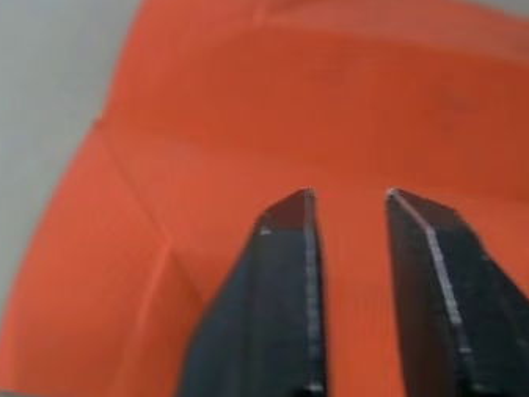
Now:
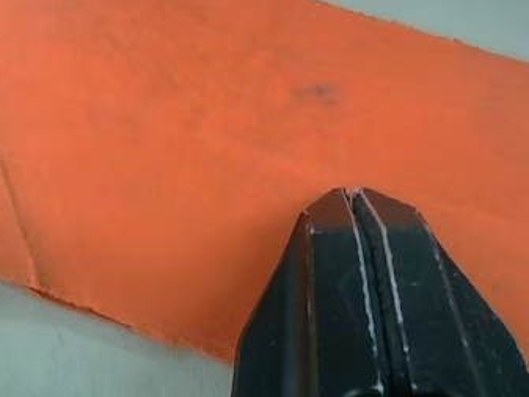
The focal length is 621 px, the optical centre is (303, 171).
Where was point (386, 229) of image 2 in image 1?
on the gripper
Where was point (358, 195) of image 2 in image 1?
on the gripper
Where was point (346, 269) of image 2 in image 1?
on the gripper
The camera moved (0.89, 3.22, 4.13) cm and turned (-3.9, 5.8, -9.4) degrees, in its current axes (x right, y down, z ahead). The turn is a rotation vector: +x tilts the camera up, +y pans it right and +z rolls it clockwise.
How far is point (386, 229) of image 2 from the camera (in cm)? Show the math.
Same point in image 1: it moves with the camera, so can't triangulate
Depth ≈ 7.4 cm
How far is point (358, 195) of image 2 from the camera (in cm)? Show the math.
Same point in image 1: it moves with the camera, so can't triangulate
Depth ≈ 8.4 cm
